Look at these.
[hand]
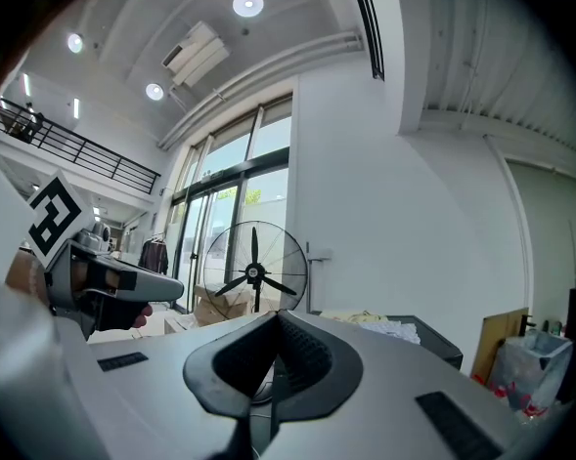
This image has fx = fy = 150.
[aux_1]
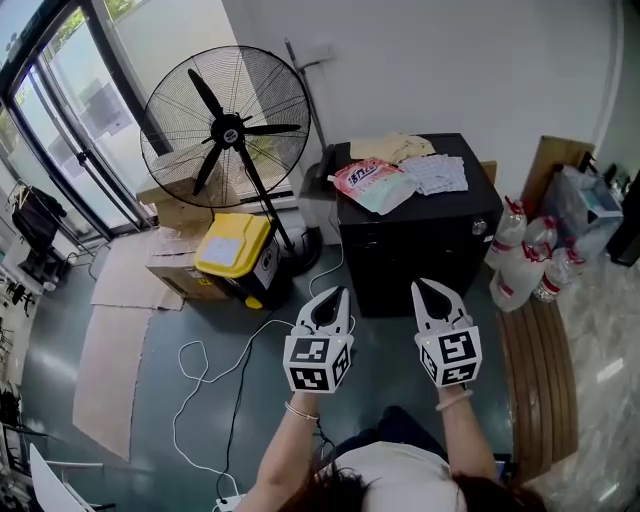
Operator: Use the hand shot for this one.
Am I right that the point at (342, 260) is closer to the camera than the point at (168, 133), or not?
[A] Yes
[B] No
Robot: A
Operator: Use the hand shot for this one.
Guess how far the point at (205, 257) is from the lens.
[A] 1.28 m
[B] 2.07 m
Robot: B
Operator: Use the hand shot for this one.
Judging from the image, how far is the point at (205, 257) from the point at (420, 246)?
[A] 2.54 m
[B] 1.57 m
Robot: A
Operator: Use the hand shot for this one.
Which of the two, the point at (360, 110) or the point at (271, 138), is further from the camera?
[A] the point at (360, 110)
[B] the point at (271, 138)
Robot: B
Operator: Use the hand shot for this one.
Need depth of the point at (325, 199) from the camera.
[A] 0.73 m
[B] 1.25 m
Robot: B
